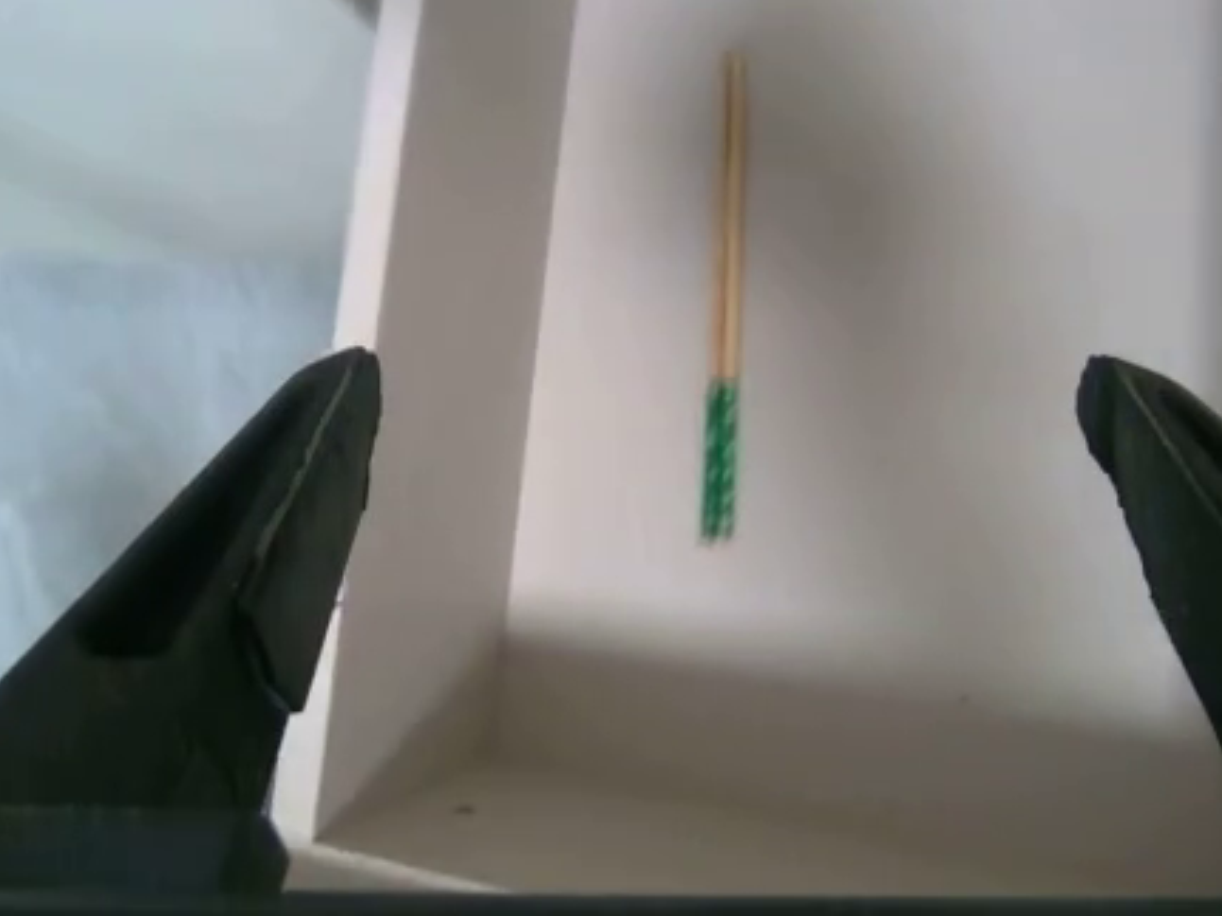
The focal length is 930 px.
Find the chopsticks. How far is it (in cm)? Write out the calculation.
Position in the image: (730, 293)
Edge pixels: (716, 543), (740, 59)
Span in pixels = sqrt((740 - 716)^2 + (543 - 59)^2) = 485 px
Physical span: about 22.6 cm
Depth = focal length * physical span / span in pixels = 930 * 22.6 / 485 = 43.3 cm
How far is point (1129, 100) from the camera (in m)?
0.386
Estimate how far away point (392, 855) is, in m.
0.325
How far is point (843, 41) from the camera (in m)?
0.419
